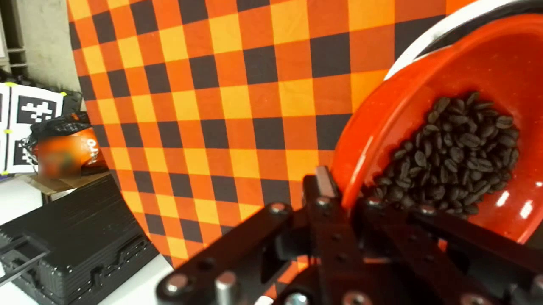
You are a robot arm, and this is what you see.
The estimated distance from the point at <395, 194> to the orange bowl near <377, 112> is 9.1cm.
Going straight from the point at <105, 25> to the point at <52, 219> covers 137.6cm.
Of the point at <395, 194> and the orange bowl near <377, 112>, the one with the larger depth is the point at <395, 194>.
